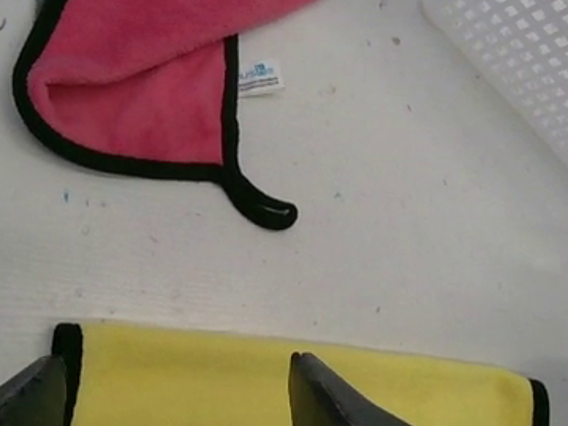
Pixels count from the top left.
For the spot at pixel [388, 27] versus the spot at pixel [285, 238], the deeper object is the spot at pixel [388, 27].
The spot at pixel [353, 293] sits thirty-six centimetres from the camera.
The range from the camera to the spot at pixel [458, 312] is forty centimetres.
